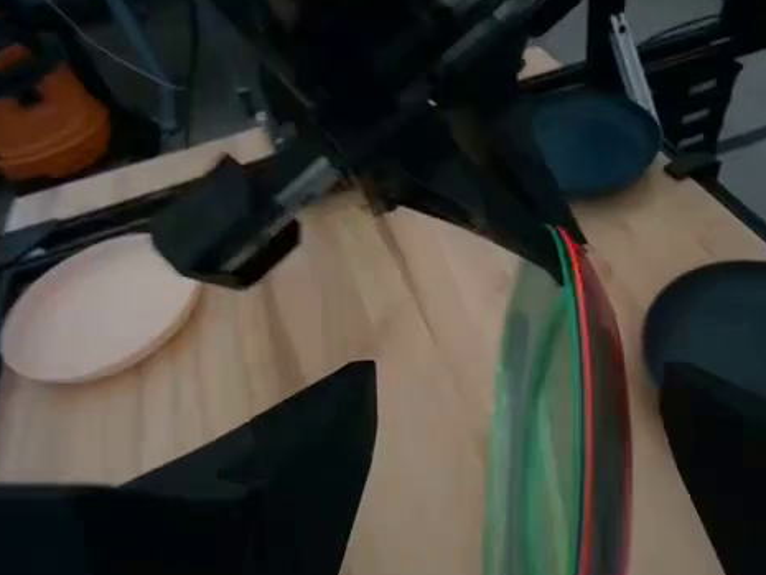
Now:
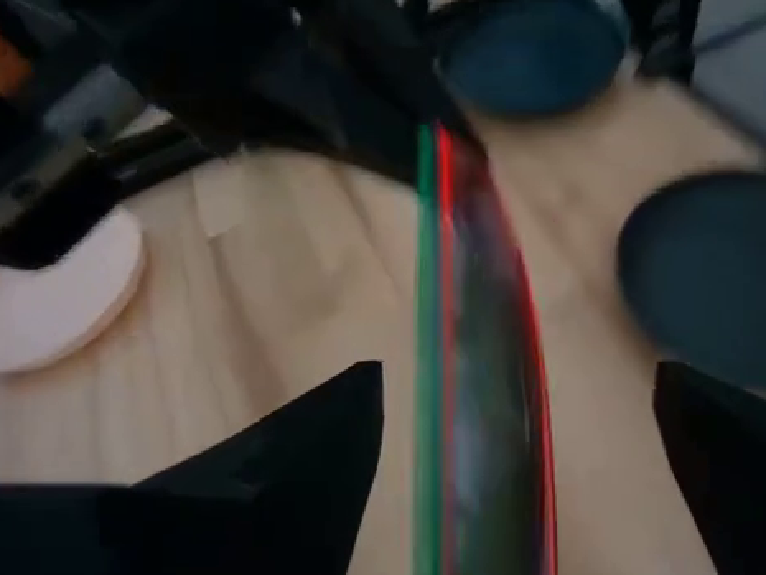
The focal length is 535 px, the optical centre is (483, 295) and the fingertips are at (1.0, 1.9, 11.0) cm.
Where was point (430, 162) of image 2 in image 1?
[564, 256]
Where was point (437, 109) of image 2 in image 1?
[554, 209]
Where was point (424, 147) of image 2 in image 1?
[558, 244]
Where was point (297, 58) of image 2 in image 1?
[457, 164]
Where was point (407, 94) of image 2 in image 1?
[531, 193]
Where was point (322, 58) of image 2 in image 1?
[470, 159]
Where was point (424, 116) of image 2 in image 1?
[542, 212]
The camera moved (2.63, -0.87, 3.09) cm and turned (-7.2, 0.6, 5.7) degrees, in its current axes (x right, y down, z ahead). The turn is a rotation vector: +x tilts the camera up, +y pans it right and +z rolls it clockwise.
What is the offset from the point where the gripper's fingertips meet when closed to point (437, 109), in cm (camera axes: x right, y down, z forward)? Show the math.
Same point in image 1: (554, 209)
Lens distortion: small
Without the rotation = (554, 209) rotated by (7.2, -0.6, -5.7) degrees = (538, 132)
Parallax in x = 538 - 437 = 101 px
Pixels from centre = 538 - 483 = 55 px
Depth = (focal length * move right - pixels from centre * move ahead) / parallax = (535 * 2.63 - 55 * 3.09) / 101 = (1407.05 - 169.95) / 101 = 1237.1 / 101 = 12.2 cm
Right of the camera = (x - centre x) * depth / focal length = (437 - 483) * 12.2 / 535 = -1.0 cm
Down from the camera = (y - centre y) * depth / focal length = (109 - 295) * 12.2 / 535 = -4.2 cm
Offset = (right, down, depth) - fingertips = (-1.0, -4.2, 12.2) - (1.0, 1.9, 11.0) = (-2.0, -6.1, 1.2) cm
Would the fingertips close on that exact spot? no
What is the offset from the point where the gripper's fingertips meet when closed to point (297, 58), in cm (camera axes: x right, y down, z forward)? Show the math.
Same point in image 1: (457, 164)
Lens distortion: small
Without the rotation = (457, 164) rotated by (7.2, -0.6, -5.7) degrees = (433, 94)
Parallax in x = 433 - 297 = 136 px
Pixels from centre = 433 - 483 = -50 px
Depth = (focal length * move right - pixels from centre * move ahead) / parallax = (535 * 2.63 - (-50) * 3.09) / 136 = (1407.05 - (-154.5)) / 136 = 1561.55 / 136 = 11.5 cm
Right of the camera = (x - centre x) * depth / focal length = (297 - 483) * 11.5 / 535 = -4.0 cm
Down from the camera = (y - centre y) * depth / focal length = (58 - 295) * 11.5 / 535 = -5.1 cm
Offset = (right, down, depth) - fingertips = (-4.0, -5.1, 11.5) - (1.0, 1.9, 11.0) = (-5.0, -7.0, 0.5) cm
Would the fingertips close on that exact spot? no
